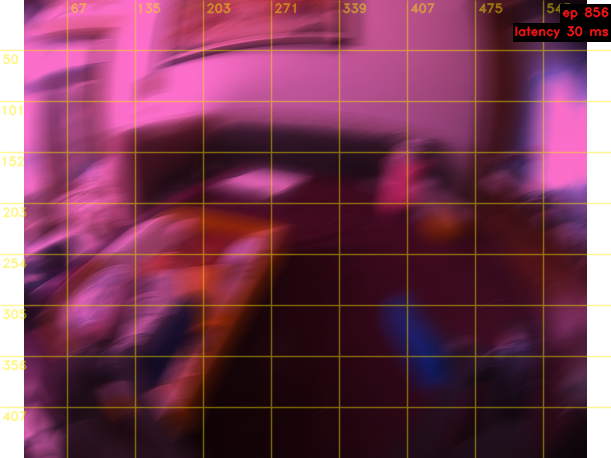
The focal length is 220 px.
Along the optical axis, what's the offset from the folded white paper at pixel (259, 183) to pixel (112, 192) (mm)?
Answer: 441
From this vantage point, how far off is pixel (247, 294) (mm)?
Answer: 232
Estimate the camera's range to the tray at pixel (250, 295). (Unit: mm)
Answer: 242
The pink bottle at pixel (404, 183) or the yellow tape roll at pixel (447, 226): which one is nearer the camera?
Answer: yellow tape roll
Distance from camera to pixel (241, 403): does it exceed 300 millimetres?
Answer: no
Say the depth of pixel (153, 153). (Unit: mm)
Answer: 1116
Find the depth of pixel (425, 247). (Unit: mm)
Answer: 420
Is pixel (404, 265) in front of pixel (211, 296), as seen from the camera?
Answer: no
